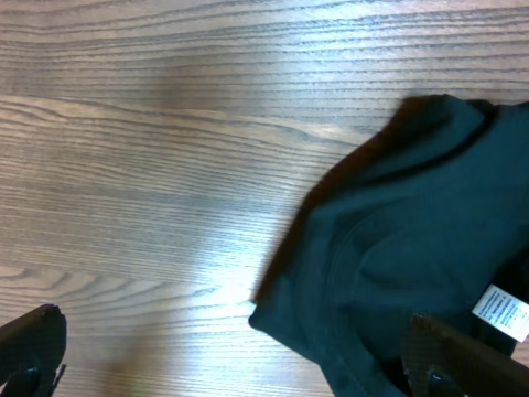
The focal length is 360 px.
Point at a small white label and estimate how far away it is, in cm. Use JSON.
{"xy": [501, 309], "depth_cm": 29.9}
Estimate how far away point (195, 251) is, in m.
0.329
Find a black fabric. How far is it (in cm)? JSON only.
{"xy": [457, 218], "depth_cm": 28.5}
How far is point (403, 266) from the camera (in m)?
0.301
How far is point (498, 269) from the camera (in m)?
0.300
